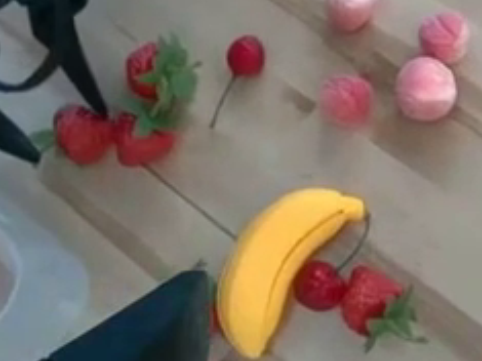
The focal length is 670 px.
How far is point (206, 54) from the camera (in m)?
0.39
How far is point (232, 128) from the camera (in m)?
0.38
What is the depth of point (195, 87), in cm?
38.7
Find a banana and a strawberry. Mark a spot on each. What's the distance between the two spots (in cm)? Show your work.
Banana: at (310, 212), depth ≈ 33.5 cm
Strawberry: at (320, 284), depth ≈ 33.3 cm
Offset across the image ≈ 3.6 cm
Depth offset = 33.5 - 33.3 = 0.2 cm
Distance = √(offset across the image² + depth offset²) = √(3.6² + 0.2²) = 3.6 cm
